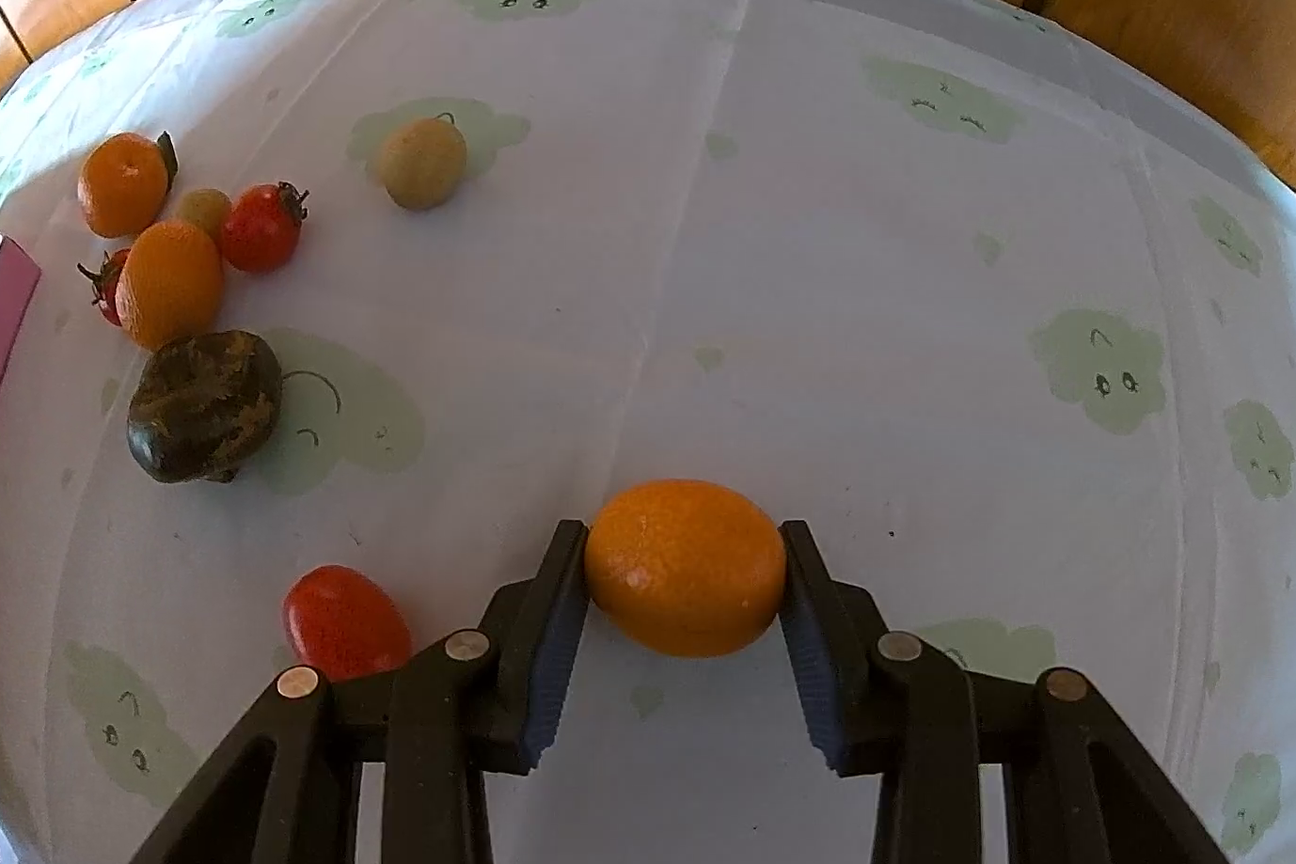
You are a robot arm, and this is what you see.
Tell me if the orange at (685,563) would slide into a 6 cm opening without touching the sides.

yes

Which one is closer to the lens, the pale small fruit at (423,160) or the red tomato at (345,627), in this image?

the red tomato

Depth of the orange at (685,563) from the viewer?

9.9 cm

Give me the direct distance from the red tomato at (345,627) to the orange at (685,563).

7.0 cm

